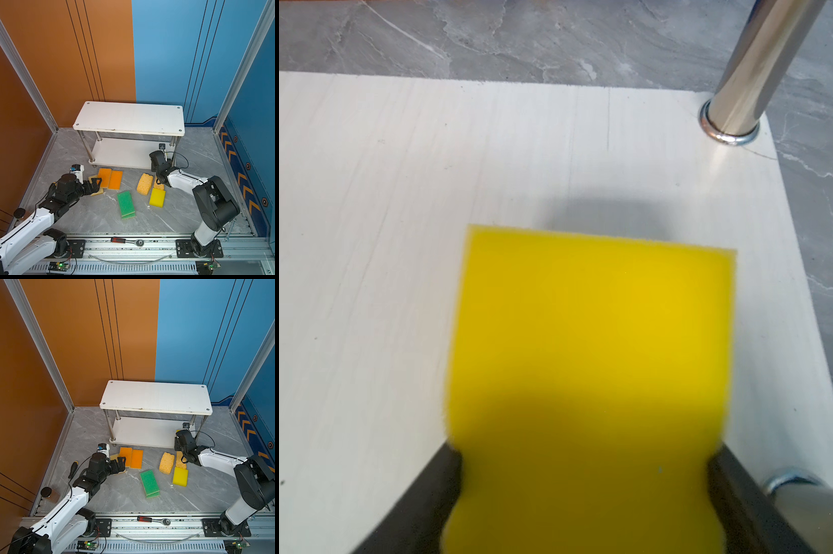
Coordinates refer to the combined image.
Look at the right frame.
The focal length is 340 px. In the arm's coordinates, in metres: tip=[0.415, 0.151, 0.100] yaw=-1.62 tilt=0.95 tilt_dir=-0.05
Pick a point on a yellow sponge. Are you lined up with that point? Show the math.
Yellow sponge: at (590, 367)
Going straight down, the gripper lands at: (585, 435)
Gap right in the picture ≈ 0.001 m
Gap up in the picture ≈ 0.014 m
Picture right, in the arm's axes = (cos(yaw), sin(yaw)) = (cos(-1.62), sin(-1.62)) = (-0.049, -0.999)
Picture up, in the arm's axes = (-sin(yaw), cos(yaw)) = (0.999, -0.049)
Move = gap right * picture right + gap up * picture up = 0.001 * (-0.049, -0.999) + 0.014 * (0.999, -0.049) = (0.014, -0.002) m
Target = tip + move = (0.415, 0.151) + (0.014, -0.002) = (0.429, 0.149) m
Distance to move = sqrt(0.014^2 + (-0.002)^2) = 0.014 m
Lined up (within 0.02 m)? 0.014 < 0.02, so yes
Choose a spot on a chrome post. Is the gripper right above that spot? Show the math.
Chrome post: at (764, 52)
Going straight down, the gripper lands at: (585, 435)
Gap right in the picture ≈ 0.072 m
Gap up in the picture ≈ 0.125 m
Picture right, in the arm's axes = (cos(yaw), sin(yaw)) = (cos(-1.62), sin(-1.62)) = (-0.049, -0.999)
Picture up, in the arm's axes = (-sin(yaw), cos(yaw)) = (0.999, -0.049)
Move = gap right * picture right + gap up * picture up = 0.072 * (-0.049, -0.999) + 0.125 * (0.999, -0.049) = (0.121, -0.078) m
Target = tip + move = (0.415, 0.151) + (0.121, -0.078) = (0.536, 0.073) m
Distance to move = sqrt(0.121^2 + (-0.078)^2) = 0.144 m
Lined up (within 0.02 m)? 0.144 >= 0.02, so no
